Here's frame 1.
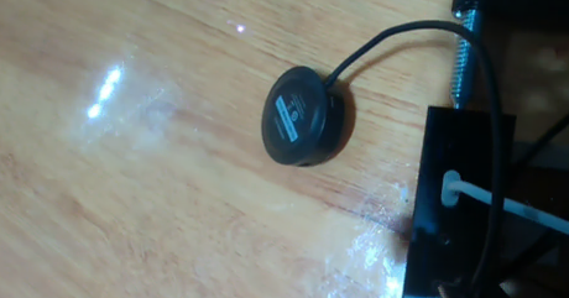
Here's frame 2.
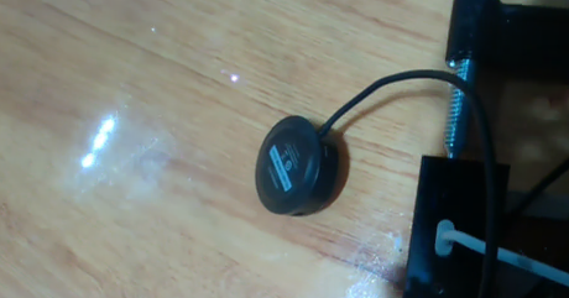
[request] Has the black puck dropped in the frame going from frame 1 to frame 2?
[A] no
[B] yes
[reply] B
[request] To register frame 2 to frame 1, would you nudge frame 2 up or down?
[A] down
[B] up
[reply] B
